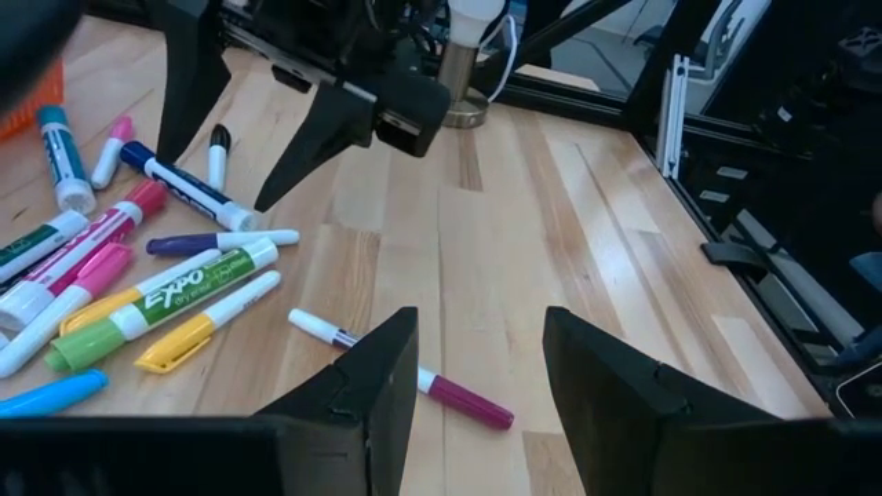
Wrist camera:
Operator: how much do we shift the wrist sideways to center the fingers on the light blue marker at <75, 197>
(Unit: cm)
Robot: 23.9 cm left
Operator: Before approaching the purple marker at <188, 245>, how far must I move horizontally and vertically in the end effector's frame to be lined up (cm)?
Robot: 16.7 cm left, then 3.3 cm down
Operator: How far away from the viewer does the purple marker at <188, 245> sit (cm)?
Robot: 27.1 cm
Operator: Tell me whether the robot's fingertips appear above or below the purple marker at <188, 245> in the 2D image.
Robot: below
